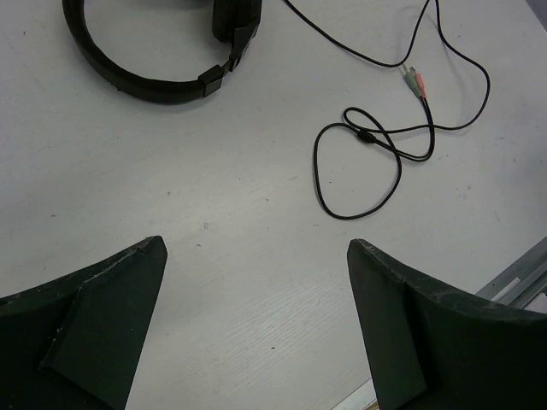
Depth-wise, which is further back, the surface at <130, 200> or the surface at <198, 32>?
=> The surface at <198, 32>.
Could you estimate how far the surface at <495, 106> is from the camera?
=> 470 millimeters.
Would the headband @ <146, 81> be more than 200 millimeters from the camera in this shot? Yes or no?
=> Yes.
What distance is there between the surface at <495, 106> and the headband @ <146, 81>?
=> 465 millimeters.
Find the distance between the surface at <286, 347> and the camera.
=> 306 millimeters.
How much is the distance from the surface at <286, 347> to the surface at <138, 322>?
=> 214 millimeters.
Which has the larger distance to the camera, the surface at <481, 95> or the surface at <512, 278>?
=> The surface at <481, 95>.
For this image, determine the depth of the surface at <138, 322>.
=> 122 millimeters.
